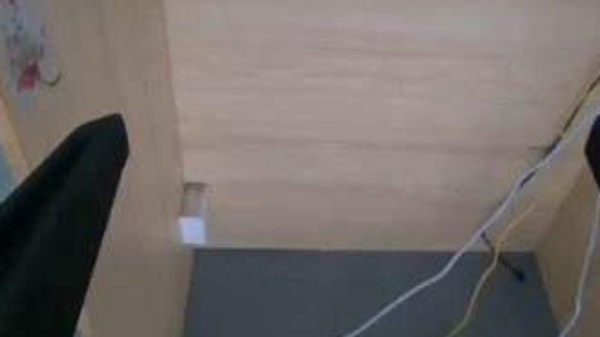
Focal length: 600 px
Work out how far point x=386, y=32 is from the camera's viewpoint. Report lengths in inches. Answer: Roughly 36.8 inches.
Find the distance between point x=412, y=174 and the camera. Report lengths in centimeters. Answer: Roughly 117.3 centimeters.
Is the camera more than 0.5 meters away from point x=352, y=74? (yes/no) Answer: Yes.
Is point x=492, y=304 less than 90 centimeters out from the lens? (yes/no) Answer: No.
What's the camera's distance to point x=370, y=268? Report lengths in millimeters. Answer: Roughly 1314 millimeters.
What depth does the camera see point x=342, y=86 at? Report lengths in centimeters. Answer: Roughly 101.1 centimeters.
